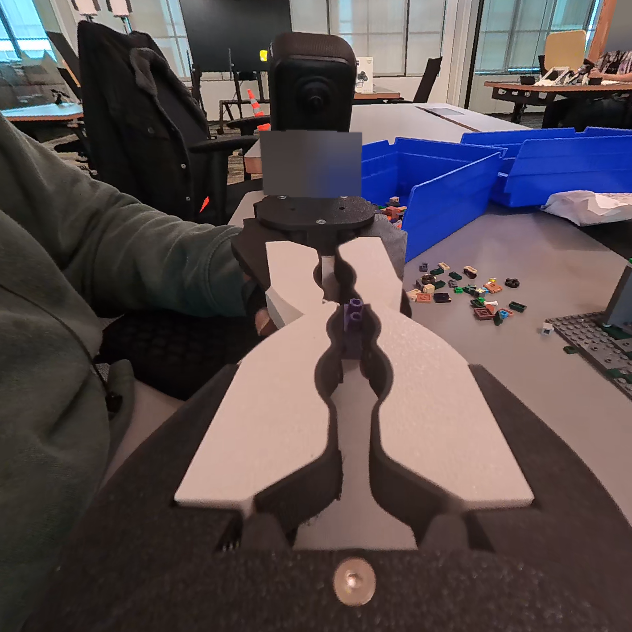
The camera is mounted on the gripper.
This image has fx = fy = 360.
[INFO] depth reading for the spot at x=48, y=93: 459 cm
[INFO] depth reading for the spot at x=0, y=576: 15 cm
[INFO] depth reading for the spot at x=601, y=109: 273 cm
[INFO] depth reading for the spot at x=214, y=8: 460 cm
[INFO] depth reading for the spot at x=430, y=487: 6 cm
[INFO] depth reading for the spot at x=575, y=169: 55 cm
